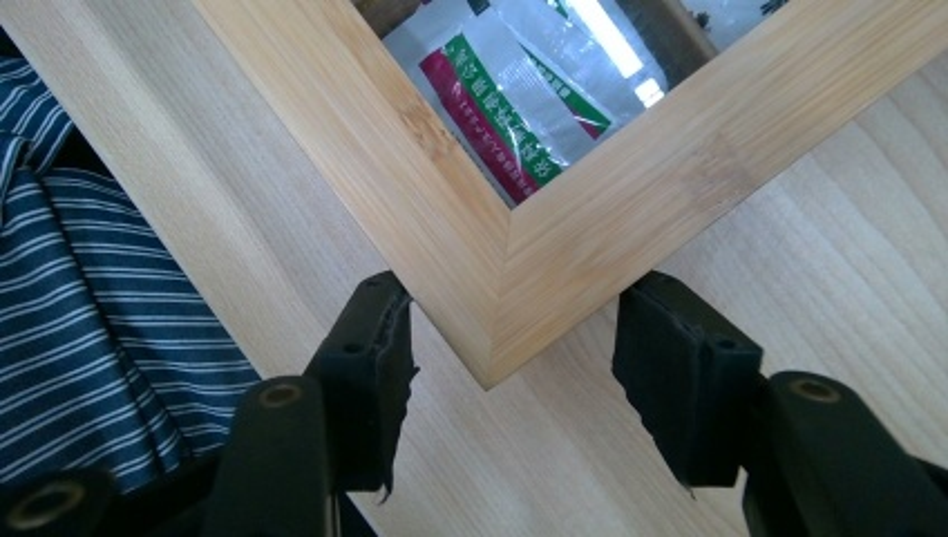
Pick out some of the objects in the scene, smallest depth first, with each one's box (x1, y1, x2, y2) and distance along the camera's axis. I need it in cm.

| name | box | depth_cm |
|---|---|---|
| light wooden tray | [197, 0, 948, 387] | 10.3 |
| clear plastic packet | [539, 0, 669, 107] | 11.1 |
| clear plastic packet | [492, 0, 644, 139] | 11.4 |
| clear plastic packet | [385, 0, 592, 204] | 11.8 |

